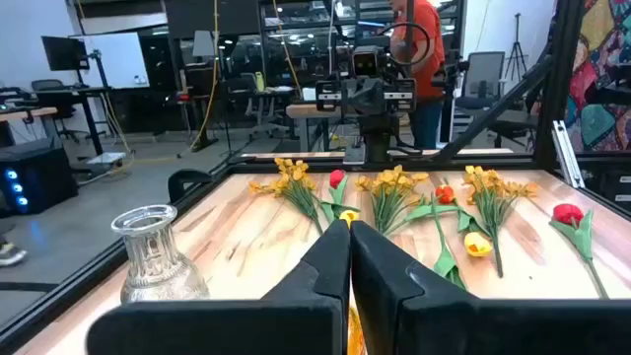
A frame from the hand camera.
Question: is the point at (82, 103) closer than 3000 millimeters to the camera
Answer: no

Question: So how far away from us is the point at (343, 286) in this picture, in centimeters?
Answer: Along the camera's viewing axis, the point at (343, 286) is 6.4 centimeters out.

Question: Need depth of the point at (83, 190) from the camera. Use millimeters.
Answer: The point at (83, 190) is at a depth of 3300 millimeters.

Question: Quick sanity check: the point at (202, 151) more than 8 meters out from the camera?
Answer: no

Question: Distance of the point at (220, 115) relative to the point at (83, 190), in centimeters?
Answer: The point at (220, 115) lies at a distance from the point at (83, 190) of about 202.0 centimeters.

